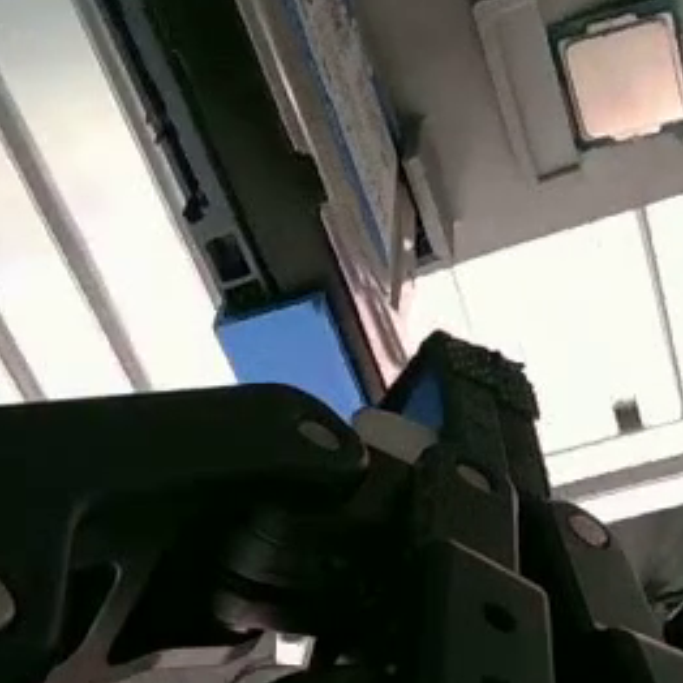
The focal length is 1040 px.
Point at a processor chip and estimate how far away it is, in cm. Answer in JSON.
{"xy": [624, 69], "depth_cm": 28.7}
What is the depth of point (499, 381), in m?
0.157
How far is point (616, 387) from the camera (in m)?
0.363
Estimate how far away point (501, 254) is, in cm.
33.6
